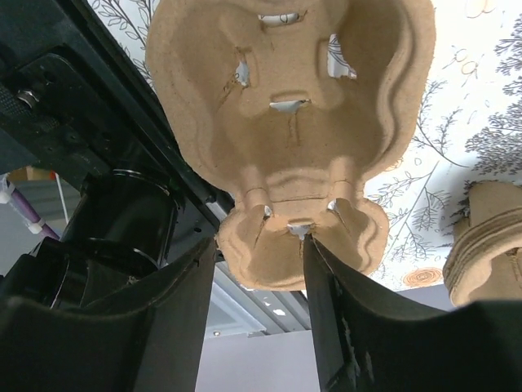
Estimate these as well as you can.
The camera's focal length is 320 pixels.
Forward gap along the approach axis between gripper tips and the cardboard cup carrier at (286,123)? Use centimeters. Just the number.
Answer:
6.2
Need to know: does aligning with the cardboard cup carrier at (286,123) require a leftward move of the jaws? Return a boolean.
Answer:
False
